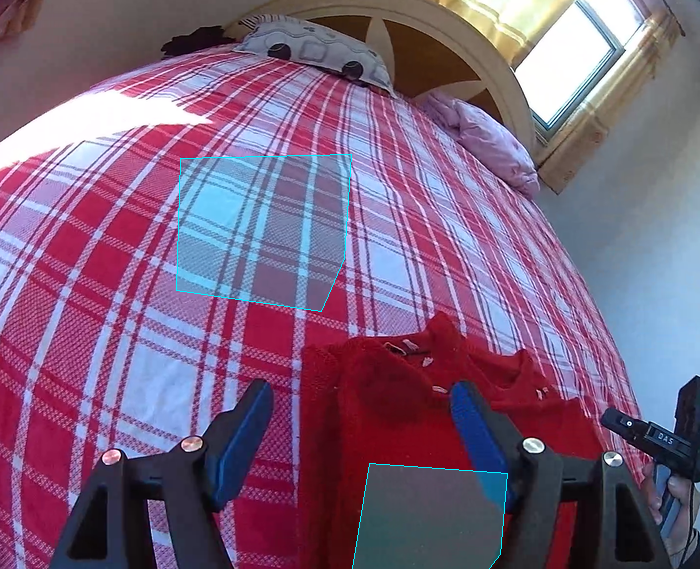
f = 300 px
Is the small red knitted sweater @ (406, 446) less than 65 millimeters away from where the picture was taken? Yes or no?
No.
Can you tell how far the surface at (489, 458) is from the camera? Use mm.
70 millimeters.
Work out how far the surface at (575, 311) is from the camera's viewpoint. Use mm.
Approximately 577 millimeters.
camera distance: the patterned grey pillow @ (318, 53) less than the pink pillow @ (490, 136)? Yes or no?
Yes.
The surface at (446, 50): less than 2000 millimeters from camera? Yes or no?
Yes.
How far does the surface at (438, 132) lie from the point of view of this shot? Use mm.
Maybe 946 millimeters.
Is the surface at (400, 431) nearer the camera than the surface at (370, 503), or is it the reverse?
I'd say the surface at (370, 503).
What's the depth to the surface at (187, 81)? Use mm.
It's about 386 millimeters away.
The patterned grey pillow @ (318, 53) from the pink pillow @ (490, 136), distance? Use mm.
Looks like 713 millimeters.
